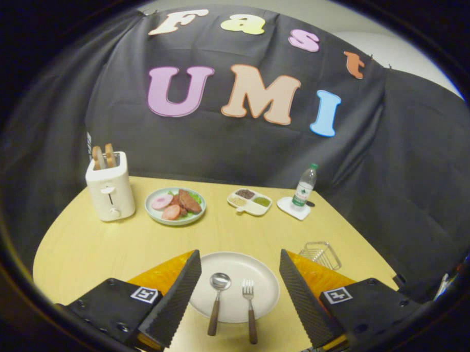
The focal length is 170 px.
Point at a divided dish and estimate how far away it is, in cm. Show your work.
Position in the image: (249, 202)
Endpoints: (230, 195), (269, 209)
Size in pixels = √((269 − 230)² + (209 − 195)²) = 41 px
True size ≈ 16.4 cm
Depth = focal length × true size / size in pixels = 170 × 16.4 / 41 = 68.0 cm
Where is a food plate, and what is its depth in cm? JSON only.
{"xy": [175, 206], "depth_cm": 46.0}
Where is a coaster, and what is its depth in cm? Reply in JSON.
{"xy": [293, 208], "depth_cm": 68.6}
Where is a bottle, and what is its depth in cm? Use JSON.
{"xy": [305, 187], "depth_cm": 64.1}
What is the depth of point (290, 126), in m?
0.801
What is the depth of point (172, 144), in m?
0.725
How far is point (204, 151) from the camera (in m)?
0.781
